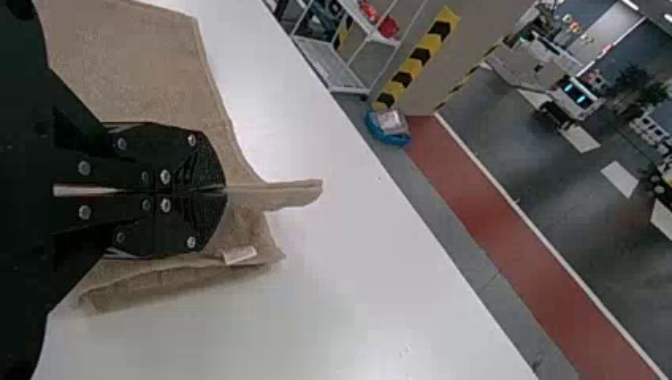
Which sits further from the lens, the towel near x=143, y=59 or the point at x=435, y=151? Answer in a sentence.
Depth comparison of the point at x=435, y=151 and the towel near x=143, y=59: the farther is the point at x=435, y=151.

So how far away from us is the point at x=373, y=34 in this picture? In centimeters, please. Tell me briefly.
From the lens, the point at x=373, y=34 is about 202.9cm away.

Estimate depth: the point at x=430, y=117. In centimeters, please. Tell me briefly.
The point at x=430, y=117 is at a depth of 305.6cm.

Quick sanity check: the point at x=354, y=304 more than 20cm out from the camera? (yes/no)
yes

The point at x=390, y=189 is how far from the camera? In centimeters, please. Answer in a sentence.
The point at x=390, y=189 has a depth from the camera of 50.0cm.

Distance of the point at x=187, y=320 from the lens? In centimeters, please. Tell me briefly.
The point at x=187, y=320 appears at a camera distance of 25.7cm.

How far does the camera sit from the point at x=97, y=331? In centimeters, please. Tell me briefly.
The point at x=97, y=331 is at a depth of 22.6cm.

